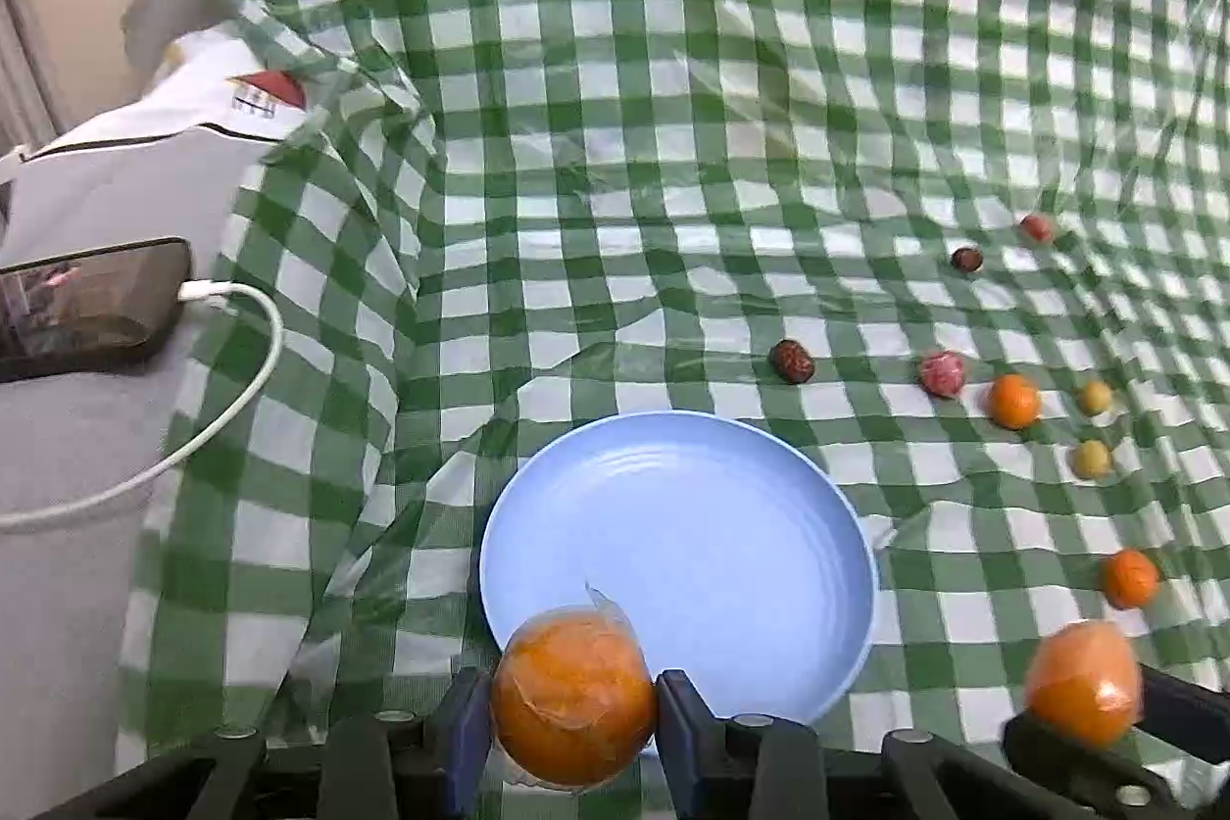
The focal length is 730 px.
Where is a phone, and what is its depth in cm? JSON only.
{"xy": [100, 308], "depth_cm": 26.2}
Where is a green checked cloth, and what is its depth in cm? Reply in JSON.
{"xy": [639, 122], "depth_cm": 56.2}
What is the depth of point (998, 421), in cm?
44.4
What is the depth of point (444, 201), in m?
0.569
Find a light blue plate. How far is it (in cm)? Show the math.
Position in the image: (737, 564)
Opposite edges: (500, 497), (872, 613)
Apparent span = √((872 - 500)² + (613 - 497)²) = 390 px
Real span ≈ 20.1 cm
Depth = focal length × real span / apparent span = 730 × 20.1 / 390 = 37.6 cm
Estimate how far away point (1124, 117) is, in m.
0.526
